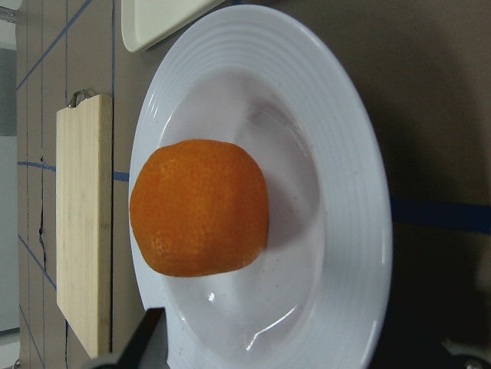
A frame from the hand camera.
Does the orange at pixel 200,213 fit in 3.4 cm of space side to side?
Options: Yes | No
No

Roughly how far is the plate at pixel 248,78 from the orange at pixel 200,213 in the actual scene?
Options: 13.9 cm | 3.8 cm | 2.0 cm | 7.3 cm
7.3 cm

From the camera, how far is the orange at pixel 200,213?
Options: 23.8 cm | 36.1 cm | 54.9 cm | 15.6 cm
15.6 cm

